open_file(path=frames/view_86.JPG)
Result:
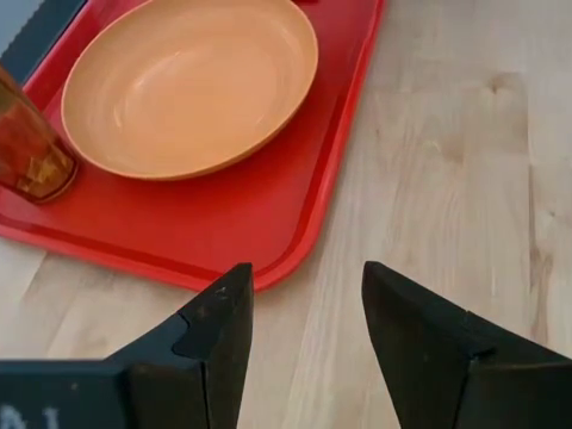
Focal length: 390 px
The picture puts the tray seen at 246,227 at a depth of 31 cm.
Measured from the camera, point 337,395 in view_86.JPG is 25 cm away.
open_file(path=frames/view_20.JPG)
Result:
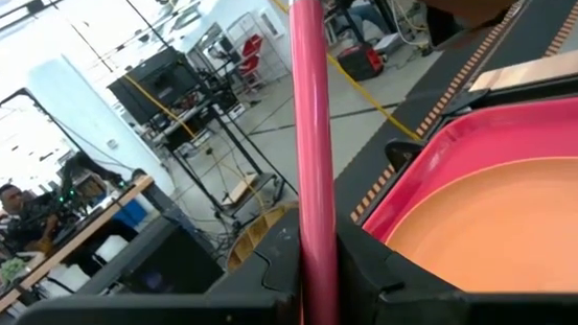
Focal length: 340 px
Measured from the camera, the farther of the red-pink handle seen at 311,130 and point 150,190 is point 150,190.
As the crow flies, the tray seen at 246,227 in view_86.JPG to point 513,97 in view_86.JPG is 25 cm.
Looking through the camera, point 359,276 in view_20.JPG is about 7 cm away.
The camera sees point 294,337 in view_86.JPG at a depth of 27 cm.
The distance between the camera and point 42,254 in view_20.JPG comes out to 221 cm.
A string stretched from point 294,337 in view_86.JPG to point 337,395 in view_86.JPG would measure 5 cm.
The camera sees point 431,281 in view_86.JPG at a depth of 27 cm.
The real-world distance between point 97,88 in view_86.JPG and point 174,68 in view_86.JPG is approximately 8 cm.
